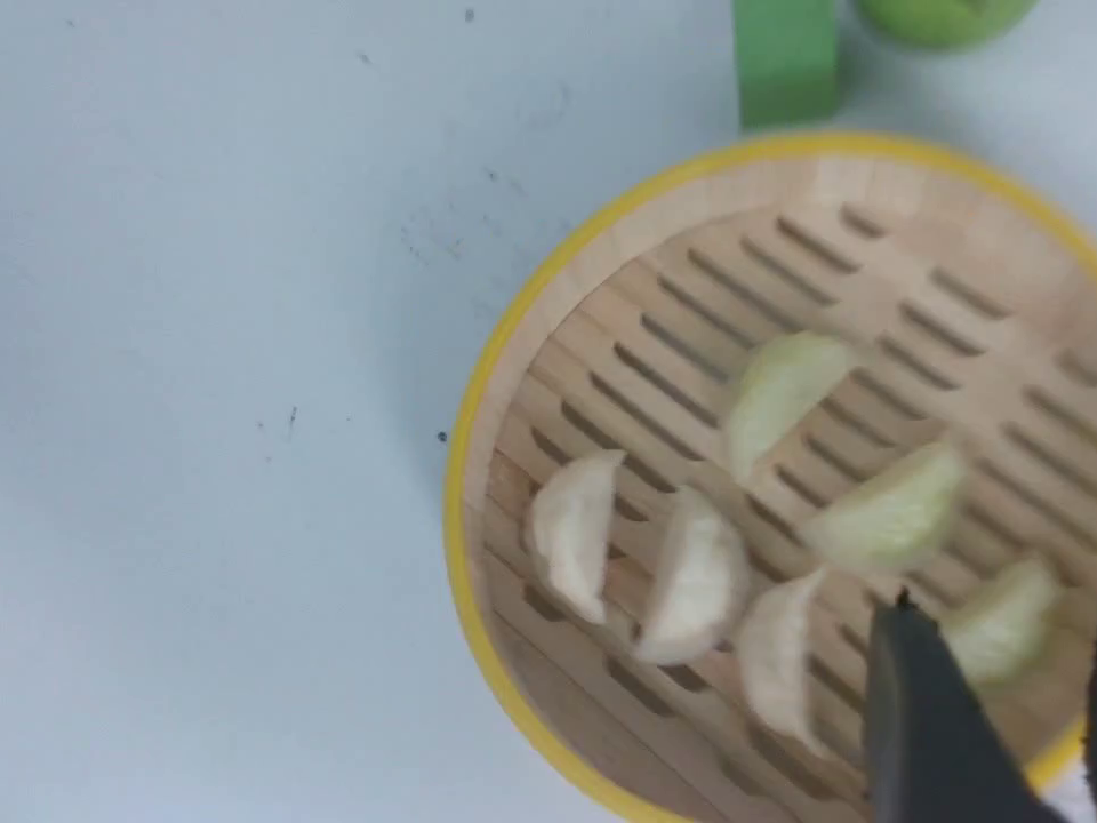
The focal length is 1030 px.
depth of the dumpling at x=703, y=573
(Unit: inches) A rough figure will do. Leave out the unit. 13
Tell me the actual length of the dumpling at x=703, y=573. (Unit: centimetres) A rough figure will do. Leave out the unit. 5
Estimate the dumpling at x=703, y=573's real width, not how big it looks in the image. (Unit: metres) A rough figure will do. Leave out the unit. 0.03
